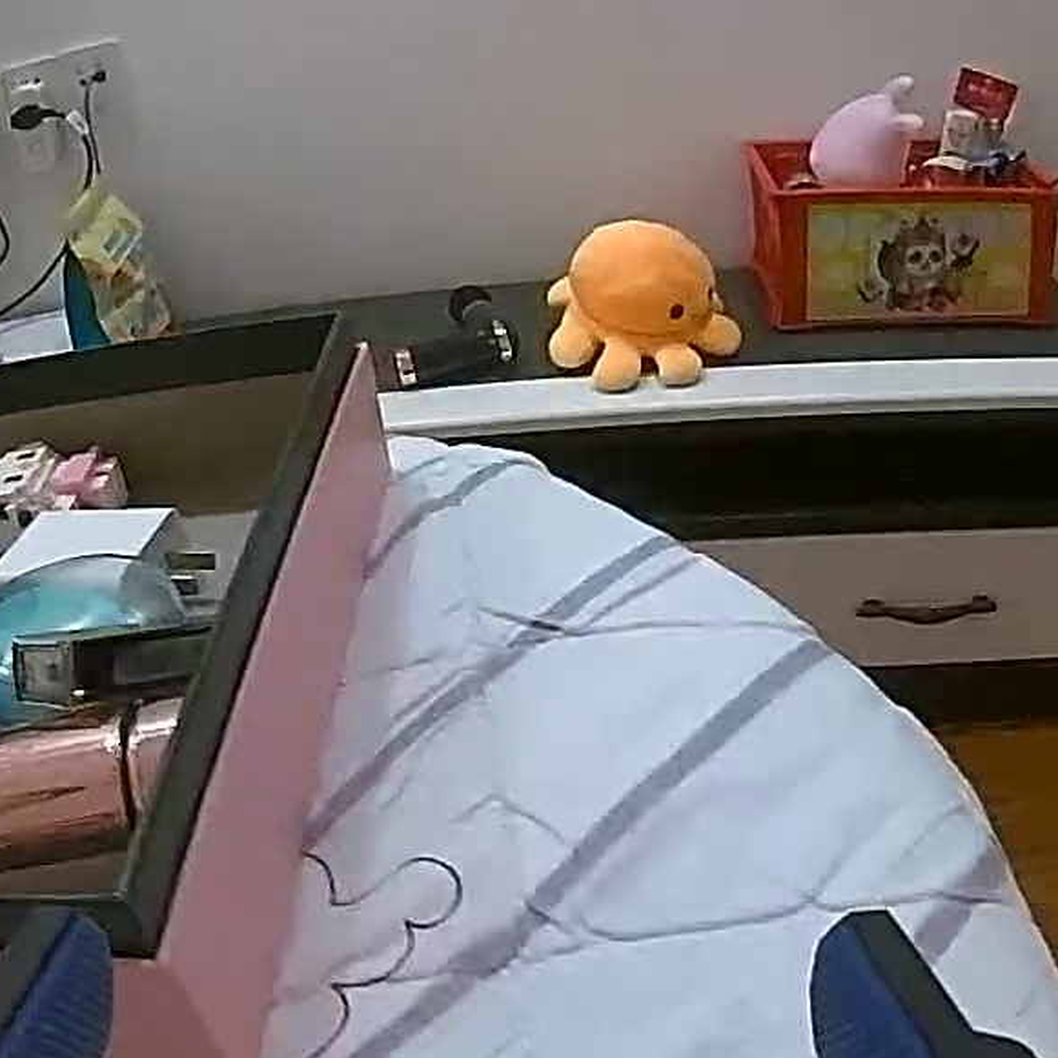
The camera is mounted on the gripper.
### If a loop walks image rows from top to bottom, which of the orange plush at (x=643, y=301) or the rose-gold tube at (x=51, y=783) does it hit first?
the orange plush

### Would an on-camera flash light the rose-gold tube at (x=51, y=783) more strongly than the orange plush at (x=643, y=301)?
yes

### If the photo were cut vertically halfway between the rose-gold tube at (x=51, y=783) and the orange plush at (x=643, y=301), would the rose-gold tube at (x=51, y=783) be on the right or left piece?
left

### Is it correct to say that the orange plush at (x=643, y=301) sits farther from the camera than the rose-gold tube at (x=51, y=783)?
yes

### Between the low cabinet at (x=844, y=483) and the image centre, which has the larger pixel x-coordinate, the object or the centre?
the object

